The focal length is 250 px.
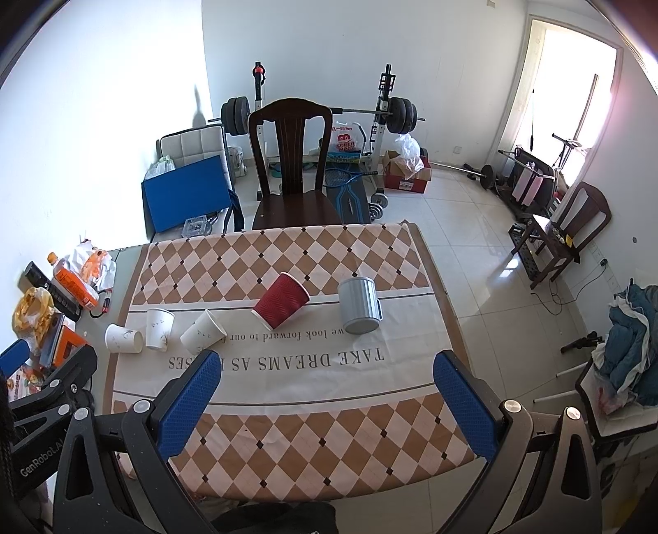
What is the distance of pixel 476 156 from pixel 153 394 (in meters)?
3.413

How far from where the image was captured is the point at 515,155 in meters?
2.096

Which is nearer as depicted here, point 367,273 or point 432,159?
point 367,273

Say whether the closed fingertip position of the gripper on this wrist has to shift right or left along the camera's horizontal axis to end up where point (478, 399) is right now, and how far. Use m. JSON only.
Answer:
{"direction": "right", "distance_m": 0.056}

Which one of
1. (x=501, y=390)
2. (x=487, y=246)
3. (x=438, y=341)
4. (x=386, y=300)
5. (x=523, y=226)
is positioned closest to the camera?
(x=438, y=341)

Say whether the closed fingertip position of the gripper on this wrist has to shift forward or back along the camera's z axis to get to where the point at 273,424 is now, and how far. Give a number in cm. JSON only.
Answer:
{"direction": "forward", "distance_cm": 30.7}

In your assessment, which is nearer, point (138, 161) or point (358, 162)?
point (138, 161)

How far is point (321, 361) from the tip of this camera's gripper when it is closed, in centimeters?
41.7

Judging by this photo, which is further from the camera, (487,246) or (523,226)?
(523,226)

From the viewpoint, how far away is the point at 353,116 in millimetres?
2013

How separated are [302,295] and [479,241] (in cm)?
189.9

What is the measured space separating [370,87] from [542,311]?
2414 mm

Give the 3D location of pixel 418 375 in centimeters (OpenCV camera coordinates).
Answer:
(20.1, 21.2, 50.6)

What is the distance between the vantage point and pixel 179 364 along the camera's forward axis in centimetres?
49.1

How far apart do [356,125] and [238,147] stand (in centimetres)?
114.5

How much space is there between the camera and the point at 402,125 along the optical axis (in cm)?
168.4

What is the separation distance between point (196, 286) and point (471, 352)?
1432 millimetres

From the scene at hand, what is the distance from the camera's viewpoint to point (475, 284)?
1.581m

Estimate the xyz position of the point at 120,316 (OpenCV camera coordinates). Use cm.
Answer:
(-58.9, 10.7, 54.2)

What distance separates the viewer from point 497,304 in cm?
148.4

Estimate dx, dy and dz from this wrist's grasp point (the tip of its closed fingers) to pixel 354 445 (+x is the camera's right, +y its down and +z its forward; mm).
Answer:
(53, 288, 289)

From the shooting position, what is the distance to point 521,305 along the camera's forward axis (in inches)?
58.40

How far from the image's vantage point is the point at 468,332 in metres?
1.360

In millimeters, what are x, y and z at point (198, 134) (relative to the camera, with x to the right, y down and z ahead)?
(-698, -791, 1090)

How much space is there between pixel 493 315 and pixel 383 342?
4.359 ft

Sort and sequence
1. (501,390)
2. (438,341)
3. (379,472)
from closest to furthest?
(379,472) < (438,341) < (501,390)

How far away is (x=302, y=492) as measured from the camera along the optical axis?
1.164ft
